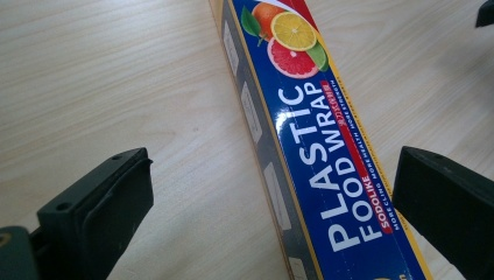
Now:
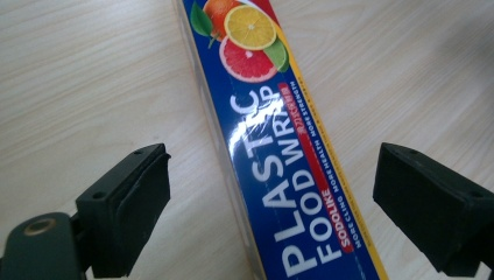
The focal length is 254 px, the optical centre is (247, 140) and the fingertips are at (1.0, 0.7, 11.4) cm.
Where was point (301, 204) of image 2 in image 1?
[343, 187]
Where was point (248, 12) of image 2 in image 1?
[291, 18]
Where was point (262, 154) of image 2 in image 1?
[308, 141]
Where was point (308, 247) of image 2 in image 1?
[351, 226]
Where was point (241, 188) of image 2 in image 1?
[290, 170]
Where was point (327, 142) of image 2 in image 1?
[365, 135]
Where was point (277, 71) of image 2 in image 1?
[319, 70]
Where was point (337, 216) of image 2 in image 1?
[376, 200]
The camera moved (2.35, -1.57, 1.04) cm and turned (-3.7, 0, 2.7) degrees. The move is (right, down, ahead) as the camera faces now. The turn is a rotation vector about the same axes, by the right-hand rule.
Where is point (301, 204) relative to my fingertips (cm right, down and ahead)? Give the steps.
Match in image 1: (343, 187)
Lens distortion: small
Without the rotation = (343, 187) rotated by (3.7, 0, -2.7) degrees = (344, 166)
Shift in x = 344 - 301 = 43 px
Pixels from centre = 344 - 247 = 97 px
Depth = (focal length * move right - pixels from centre * move ahead) / shift = (254 * 2.35 - 97 * 1.04) / 43 = (596.9 - 100.88) / 43 = 496.02 / 43 = 11.5 cm
Right of the camera = (x - centre x) * depth / focal length = (301 - 247) * 11.5 / 254 = 2.4 cm
Down from the camera = (y - centre y) * depth / focal length = (204 - 140) * 11.5 / 254 = 2.9 cm
Offset = (right, down, depth) - fingertips = (2.4, 2.9, 11.5) - (1.0, 0.7, 11.4) = (1.4, 2.2, 0.1) cm
Is that point where the fingertips would close? no
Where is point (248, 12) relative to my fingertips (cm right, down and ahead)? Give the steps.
Match in image 1: (291, 18)
Lens distortion: small
Without the rotation = (291, 18) rotated by (3.7, 0, -2.7) degrees = (286, -5)
Shift in x = 286 - 248 = 38 px
Pixels from centre = 286 - 247 = 39 px
Depth = (focal length * move right - pixels from centre * move ahead) / shift = (254 * 2.35 - 39 * 1.04) / 38 = (596.9 - 40.56) / 38 = 556.34 / 38 = 14.6 cm
Right of the camera = (x - centre x) * depth / focal length = (248 - 247) * 14.6 / 254 = 0.1 cm
Down from the camera = (y - centre y) * depth / focal length = (12 - 140) * 14.6 / 254 = -7.4 cm
Offset = (right, down, depth) - fingertips = (0.1, -7.4, 14.6) - (1.0, 0.7, 11.4) = (-0.9, -8.1, 3.2) cm
Is that point where the fingertips would close? no
